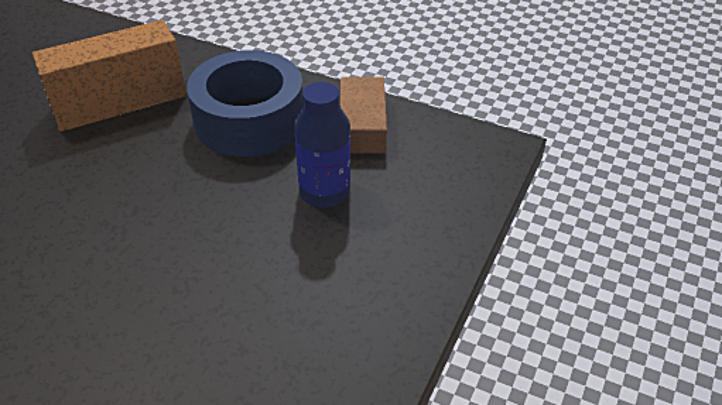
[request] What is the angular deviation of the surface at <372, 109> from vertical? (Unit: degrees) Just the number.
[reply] 90
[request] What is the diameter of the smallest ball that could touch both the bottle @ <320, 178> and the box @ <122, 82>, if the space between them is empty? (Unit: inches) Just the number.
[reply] 7.2
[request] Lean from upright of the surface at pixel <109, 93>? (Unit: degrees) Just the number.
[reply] 0
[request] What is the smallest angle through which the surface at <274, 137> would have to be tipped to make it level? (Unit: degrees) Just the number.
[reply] 90
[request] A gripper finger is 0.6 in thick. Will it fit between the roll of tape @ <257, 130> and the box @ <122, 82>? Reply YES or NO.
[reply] YES
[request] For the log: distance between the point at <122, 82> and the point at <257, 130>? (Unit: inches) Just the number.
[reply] 6.2
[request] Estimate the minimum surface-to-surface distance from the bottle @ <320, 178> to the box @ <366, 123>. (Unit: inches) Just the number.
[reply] 1.1
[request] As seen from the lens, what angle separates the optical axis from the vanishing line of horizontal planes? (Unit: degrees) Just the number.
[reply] 45
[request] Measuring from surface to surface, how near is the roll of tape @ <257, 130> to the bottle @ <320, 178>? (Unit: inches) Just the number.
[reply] 1.9
